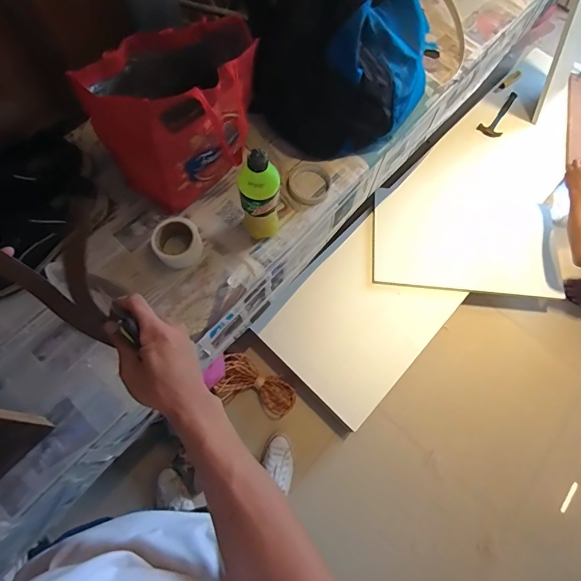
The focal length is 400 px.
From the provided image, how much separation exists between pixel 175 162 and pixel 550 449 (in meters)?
1.450

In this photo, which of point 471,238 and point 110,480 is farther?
point 471,238

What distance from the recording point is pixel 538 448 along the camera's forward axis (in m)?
1.336

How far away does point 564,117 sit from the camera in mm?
1720

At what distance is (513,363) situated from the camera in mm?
1460

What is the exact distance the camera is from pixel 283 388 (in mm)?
1417

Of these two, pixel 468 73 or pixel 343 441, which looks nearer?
pixel 468 73

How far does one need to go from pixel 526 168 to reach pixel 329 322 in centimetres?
108.5

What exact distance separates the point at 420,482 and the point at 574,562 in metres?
0.538

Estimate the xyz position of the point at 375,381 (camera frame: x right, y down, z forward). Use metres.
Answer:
(0.286, 0.299, 1.348)

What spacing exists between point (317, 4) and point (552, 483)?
1553mm

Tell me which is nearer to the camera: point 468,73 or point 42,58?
point 42,58

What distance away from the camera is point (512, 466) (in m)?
1.349

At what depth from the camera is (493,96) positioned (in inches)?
68.05

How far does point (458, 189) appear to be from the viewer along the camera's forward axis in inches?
65.42

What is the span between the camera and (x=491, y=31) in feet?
3.149

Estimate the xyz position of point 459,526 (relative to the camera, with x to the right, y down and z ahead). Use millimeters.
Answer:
(561, 773, 1360)

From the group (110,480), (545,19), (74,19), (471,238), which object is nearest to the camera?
(74,19)

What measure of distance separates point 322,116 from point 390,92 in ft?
0.447

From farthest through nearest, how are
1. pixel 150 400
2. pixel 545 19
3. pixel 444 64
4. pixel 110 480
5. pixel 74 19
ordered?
pixel 545 19 → pixel 110 480 → pixel 444 64 → pixel 74 19 → pixel 150 400

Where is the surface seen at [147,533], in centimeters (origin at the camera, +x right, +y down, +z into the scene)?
(-16.6, 28.4, 50.5)

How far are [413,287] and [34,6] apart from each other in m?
1.266

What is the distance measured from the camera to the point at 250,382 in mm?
1416
